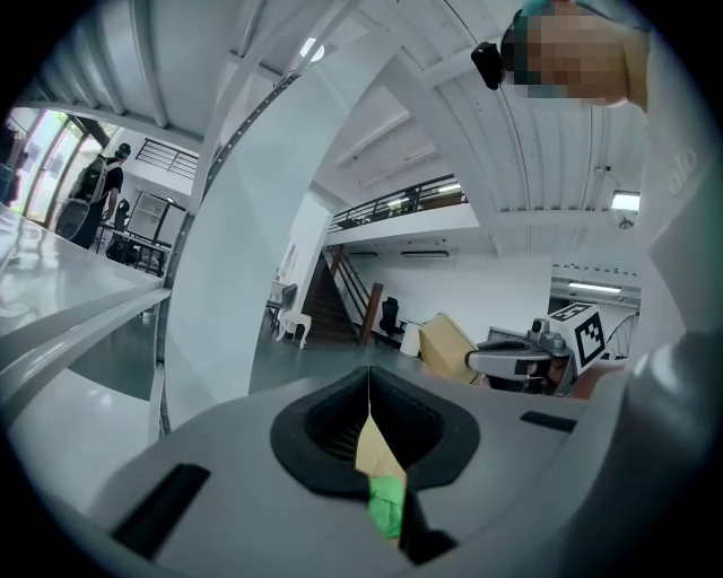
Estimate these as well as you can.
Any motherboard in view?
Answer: Nope.
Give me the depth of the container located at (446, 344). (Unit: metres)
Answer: 0.21 m.
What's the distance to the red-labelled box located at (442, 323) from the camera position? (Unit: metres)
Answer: I can't see the red-labelled box here.
